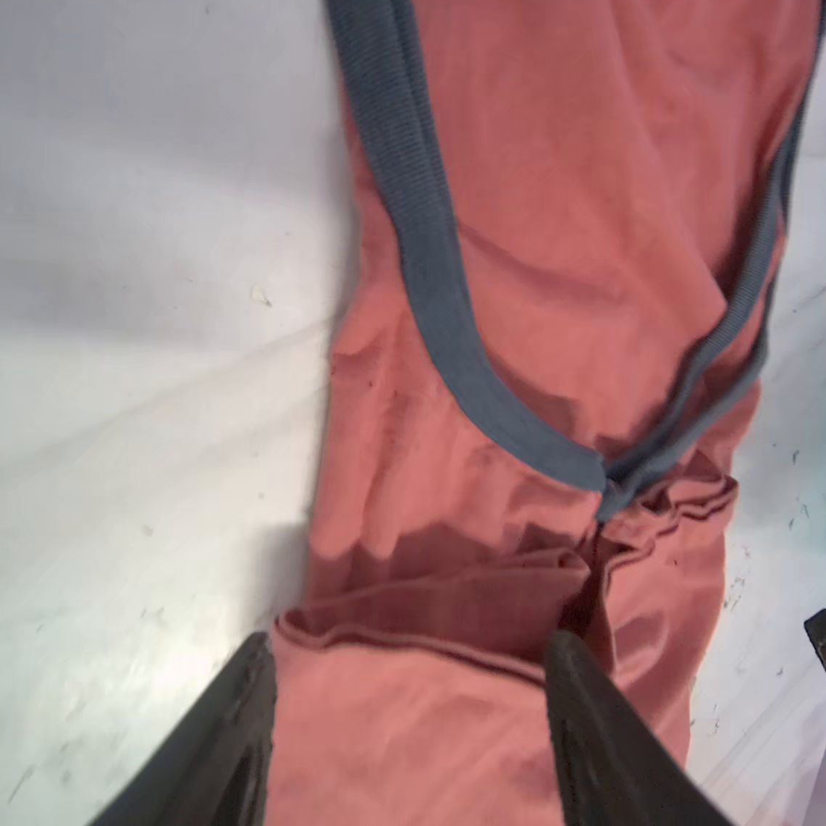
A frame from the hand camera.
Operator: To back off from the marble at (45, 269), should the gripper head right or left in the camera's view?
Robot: right
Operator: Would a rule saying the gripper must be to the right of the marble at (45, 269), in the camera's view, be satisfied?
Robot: yes
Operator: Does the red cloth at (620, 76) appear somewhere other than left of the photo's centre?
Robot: yes
